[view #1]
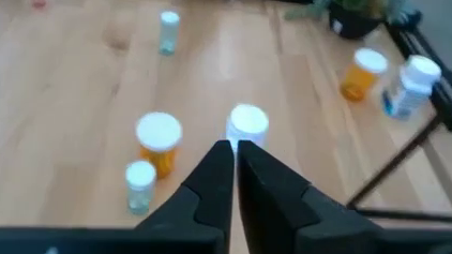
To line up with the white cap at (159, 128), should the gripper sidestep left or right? left
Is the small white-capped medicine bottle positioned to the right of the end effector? no
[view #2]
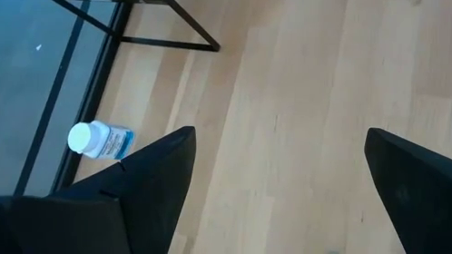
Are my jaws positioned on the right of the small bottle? yes
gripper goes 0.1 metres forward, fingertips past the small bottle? no
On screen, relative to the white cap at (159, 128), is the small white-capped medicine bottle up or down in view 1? down
